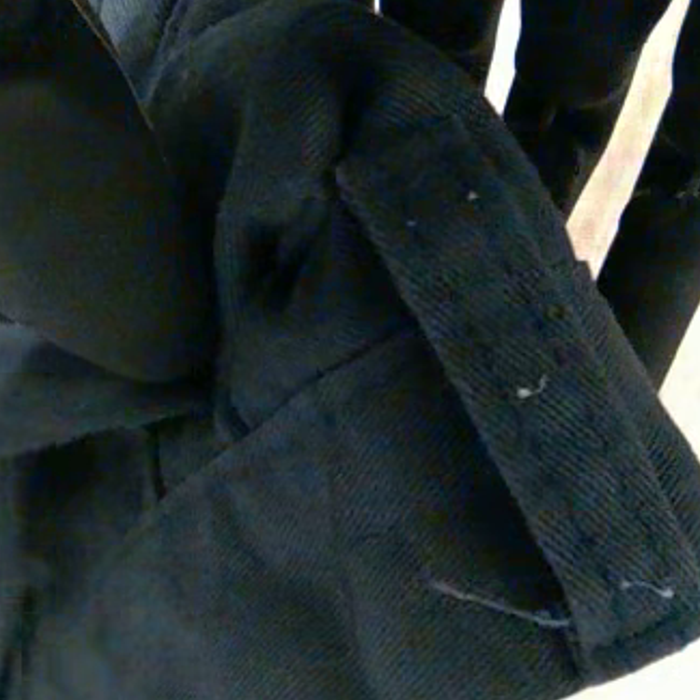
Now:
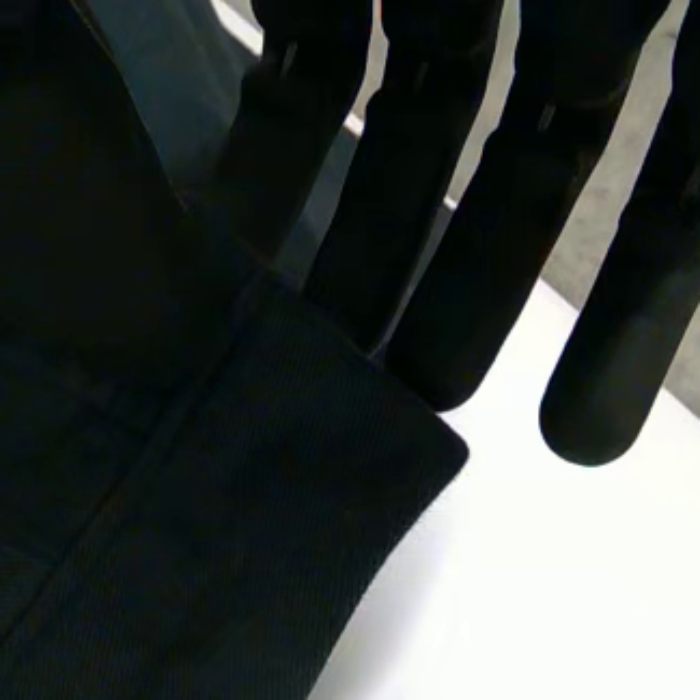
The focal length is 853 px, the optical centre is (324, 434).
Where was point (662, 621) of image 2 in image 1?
out of view
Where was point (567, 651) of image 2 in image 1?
out of view
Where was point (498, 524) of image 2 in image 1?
out of view
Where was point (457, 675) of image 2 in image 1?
out of view
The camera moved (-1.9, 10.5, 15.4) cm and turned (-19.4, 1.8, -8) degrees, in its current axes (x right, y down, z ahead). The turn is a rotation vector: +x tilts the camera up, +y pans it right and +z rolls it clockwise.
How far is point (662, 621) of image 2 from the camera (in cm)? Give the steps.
In image 1: out of view, so can't triangulate
Depth by eye: about 33.8 cm
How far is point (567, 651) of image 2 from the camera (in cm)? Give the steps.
In image 1: out of view, so can't triangulate
Depth by eye: about 28.7 cm
